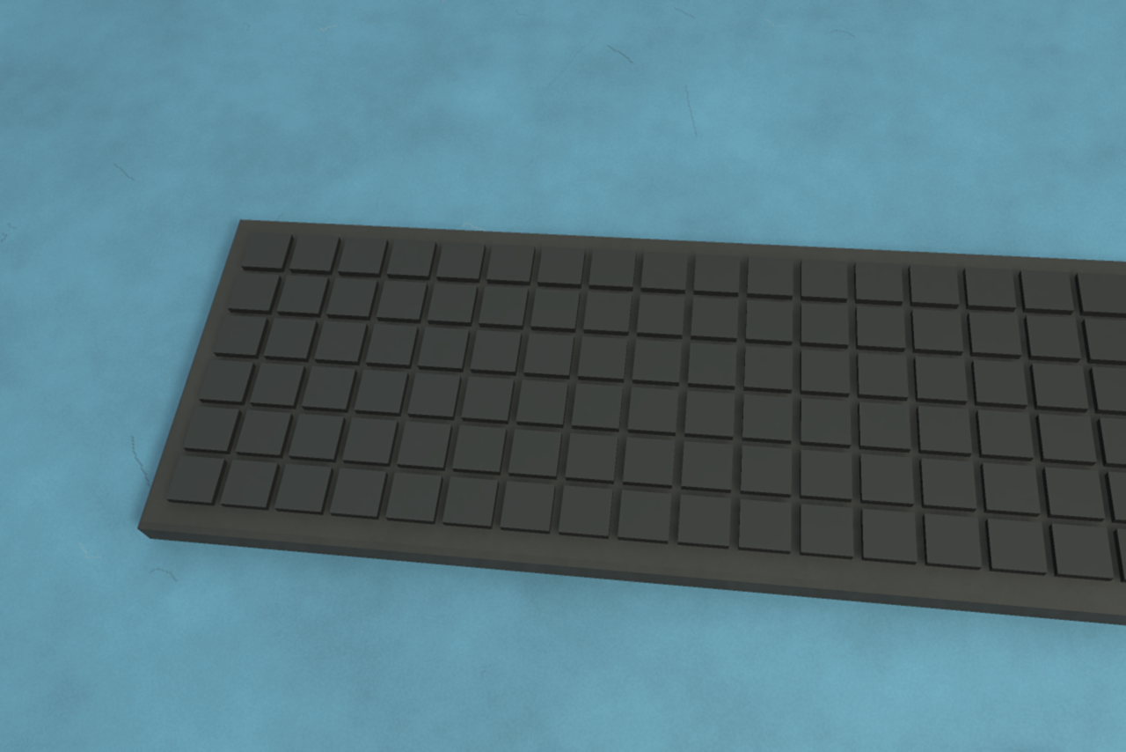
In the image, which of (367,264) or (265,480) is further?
(367,264)

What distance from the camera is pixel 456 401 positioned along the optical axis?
0.350 meters

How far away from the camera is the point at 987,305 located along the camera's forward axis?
0.350 metres

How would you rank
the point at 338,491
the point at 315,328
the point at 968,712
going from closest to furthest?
the point at 968,712 → the point at 338,491 → the point at 315,328

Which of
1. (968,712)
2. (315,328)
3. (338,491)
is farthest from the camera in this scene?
(315,328)

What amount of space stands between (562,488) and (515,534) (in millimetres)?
22

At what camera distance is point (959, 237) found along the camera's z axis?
0.385 metres

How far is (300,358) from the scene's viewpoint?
0.361 meters

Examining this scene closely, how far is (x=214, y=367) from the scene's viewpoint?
0.362 meters

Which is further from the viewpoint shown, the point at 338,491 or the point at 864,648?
the point at 338,491

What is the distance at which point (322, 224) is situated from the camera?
394mm

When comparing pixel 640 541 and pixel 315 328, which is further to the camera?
pixel 315 328

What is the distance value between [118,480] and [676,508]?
7.86 inches

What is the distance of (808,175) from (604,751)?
23.5 centimetres

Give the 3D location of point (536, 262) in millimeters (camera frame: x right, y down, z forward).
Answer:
(-10, -42, 377)

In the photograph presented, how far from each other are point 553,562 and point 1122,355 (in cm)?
20.2

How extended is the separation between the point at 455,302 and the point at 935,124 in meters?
0.211

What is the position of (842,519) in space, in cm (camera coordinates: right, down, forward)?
(8.8, 4.5, 31.6)

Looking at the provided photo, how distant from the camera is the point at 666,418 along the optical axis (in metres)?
0.338

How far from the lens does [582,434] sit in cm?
33.8

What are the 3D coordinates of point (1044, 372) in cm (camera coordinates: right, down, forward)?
(16.1, -0.1, 33.6)

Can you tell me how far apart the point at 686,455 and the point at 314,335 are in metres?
0.142

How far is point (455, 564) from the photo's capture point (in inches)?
13.09
